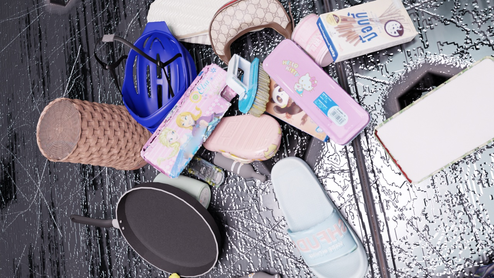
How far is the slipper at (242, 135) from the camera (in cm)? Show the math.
Edges: (203, 143), (280, 142)
Physical size across the line of sight ≈ 15.0 cm
Apparent size = √((280 − 203)² + (143 − 142)²) = 77 px
Focal length ≈ 350 px
Depth = focal length × physical size ÷ apparent size = 350 × 15.0 ÷ 77 = 68.2 cm
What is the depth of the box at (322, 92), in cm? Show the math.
Edges: (273, 50), (358, 135)
Physical size across the line of sight ≈ 20.9 cm
Apparent size = √((358 − 273)² + (135 − 50)²) = 120 px
Depth = focal length × physical size ÷ apparent size = 350 × 20.9 ÷ 120 = 61.0 cm
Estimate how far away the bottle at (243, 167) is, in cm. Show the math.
Edges: (214, 156), (266, 179)
Physical size across the line of sight ≈ 11.4 cm
Apparent size = √((266 − 214)² + (179 − 156)²) = 57 px
Depth = focal length × physical size ÷ apparent size = 350 × 11.4 ÷ 57 = 70.0 cm
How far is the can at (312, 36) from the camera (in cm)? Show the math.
Edges: (306, 15), (323, 67)
Physical size across the line of sight ≈ 9.9 cm
Apparent size = √((323 − 306)² + (67 − 15)²) = 55 px
Depth = focal length × physical size ÷ apparent size = 350 × 9.9 ÷ 55 = 63.0 cm
